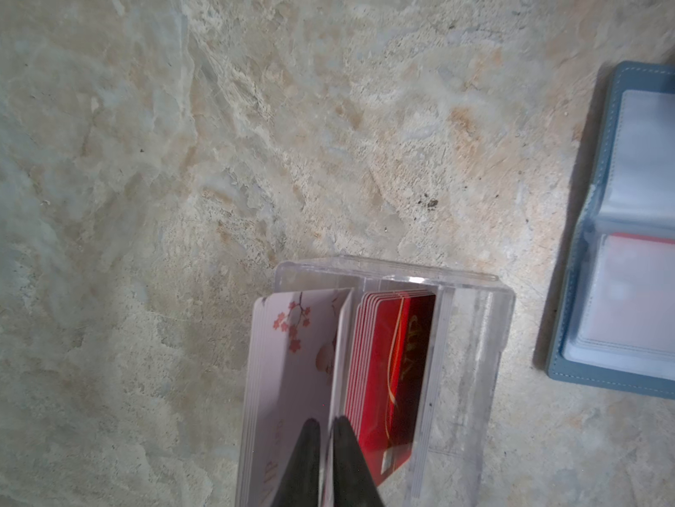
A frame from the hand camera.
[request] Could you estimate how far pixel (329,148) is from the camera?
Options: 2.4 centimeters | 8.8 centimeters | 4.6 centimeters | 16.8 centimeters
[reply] 16.8 centimeters
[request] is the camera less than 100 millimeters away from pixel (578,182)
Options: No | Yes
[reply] No
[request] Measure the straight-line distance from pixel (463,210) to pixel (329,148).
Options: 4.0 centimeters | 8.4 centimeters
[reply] 8.4 centimeters
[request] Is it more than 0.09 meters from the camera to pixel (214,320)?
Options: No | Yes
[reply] Yes
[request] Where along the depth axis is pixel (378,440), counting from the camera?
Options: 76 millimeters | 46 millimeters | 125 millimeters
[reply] 125 millimeters
